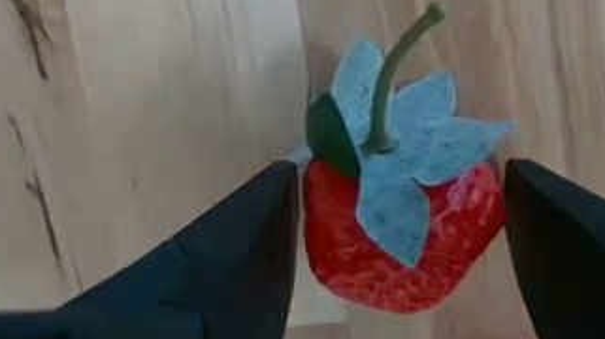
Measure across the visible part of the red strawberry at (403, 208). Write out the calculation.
Real span ≈ 4.8 cm
Opposite edges: (399, 311), (411, 27)
Span in the image = √((411 - 399)² + (311 - 27)²) = 284 px
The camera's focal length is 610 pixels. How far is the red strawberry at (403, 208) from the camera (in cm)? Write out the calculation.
Depth = focal length · real span / span in the image = 610 · 4.8 / 284 = 10.3 cm
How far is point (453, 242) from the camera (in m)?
0.095
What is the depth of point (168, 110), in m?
0.116
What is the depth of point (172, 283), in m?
0.063
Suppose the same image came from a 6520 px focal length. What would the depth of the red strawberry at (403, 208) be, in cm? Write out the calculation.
Depth = focal length · real span / span in the image = 6520 · 4.8 / 284 = 110.2 cm
